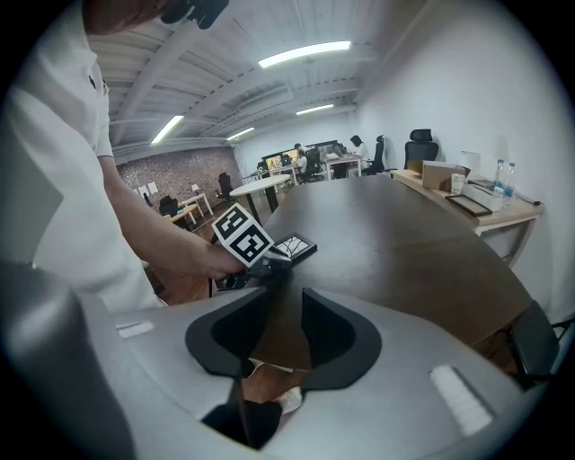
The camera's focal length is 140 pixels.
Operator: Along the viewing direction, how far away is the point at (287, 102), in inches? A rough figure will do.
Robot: 112in
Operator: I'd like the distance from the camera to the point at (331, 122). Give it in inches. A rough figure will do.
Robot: 145in
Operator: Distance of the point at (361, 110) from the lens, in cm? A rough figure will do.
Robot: 268cm
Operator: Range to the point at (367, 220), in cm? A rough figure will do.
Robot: 44cm
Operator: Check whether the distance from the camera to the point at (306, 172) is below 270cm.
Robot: no
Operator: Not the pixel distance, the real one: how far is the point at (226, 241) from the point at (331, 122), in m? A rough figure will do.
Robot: 5.14m
